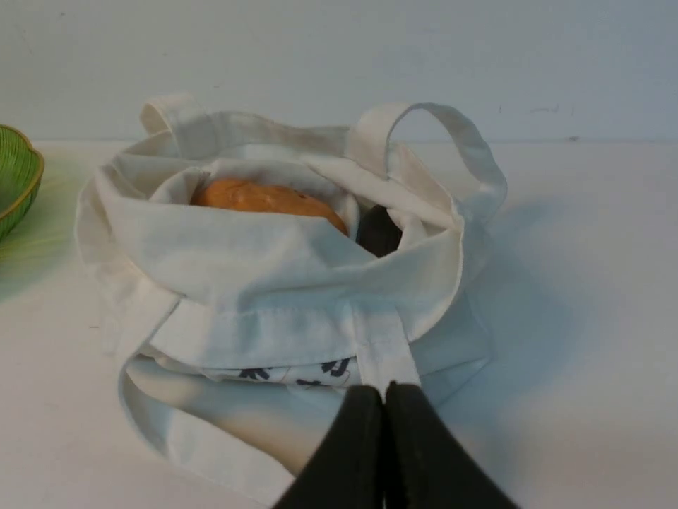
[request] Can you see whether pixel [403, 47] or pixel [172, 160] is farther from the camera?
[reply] pixel [403, 47]
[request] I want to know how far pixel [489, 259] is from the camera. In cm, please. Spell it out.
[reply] forty-five centimetres
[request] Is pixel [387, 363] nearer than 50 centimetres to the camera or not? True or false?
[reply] true
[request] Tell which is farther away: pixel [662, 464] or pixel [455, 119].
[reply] pixel [455, 119]
